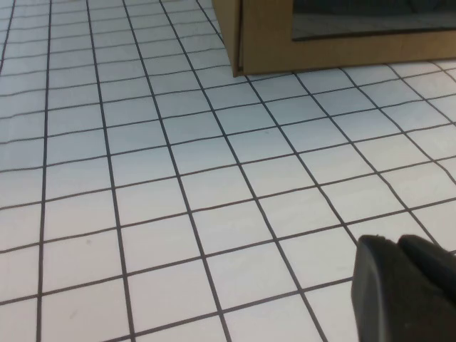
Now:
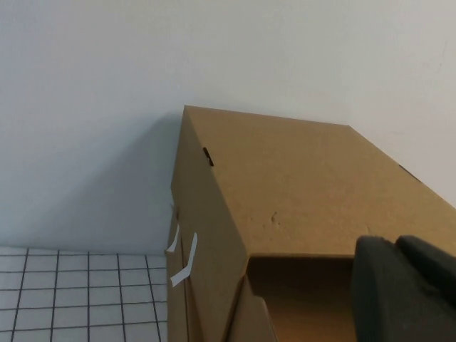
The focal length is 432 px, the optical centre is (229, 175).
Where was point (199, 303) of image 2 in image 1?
out of view
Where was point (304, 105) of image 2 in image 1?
out of view
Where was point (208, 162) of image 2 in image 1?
out of view
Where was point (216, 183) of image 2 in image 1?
out of view
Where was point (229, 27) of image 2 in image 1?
out of view
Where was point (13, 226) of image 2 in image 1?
out of view
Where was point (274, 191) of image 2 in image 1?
out of view
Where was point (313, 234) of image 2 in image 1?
out of view
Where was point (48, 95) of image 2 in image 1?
out of view
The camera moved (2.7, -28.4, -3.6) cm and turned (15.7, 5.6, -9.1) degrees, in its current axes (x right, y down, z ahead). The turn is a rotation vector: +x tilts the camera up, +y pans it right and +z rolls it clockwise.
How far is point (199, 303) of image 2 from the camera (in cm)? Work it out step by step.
Match in image 1: out of view, so can't triangulate
Estimated depth ≈ 47.9 cm
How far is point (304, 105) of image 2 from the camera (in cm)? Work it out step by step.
Match in image 1: out of view, so can't triangulate
Estimated depth ≈ 68.5 cm
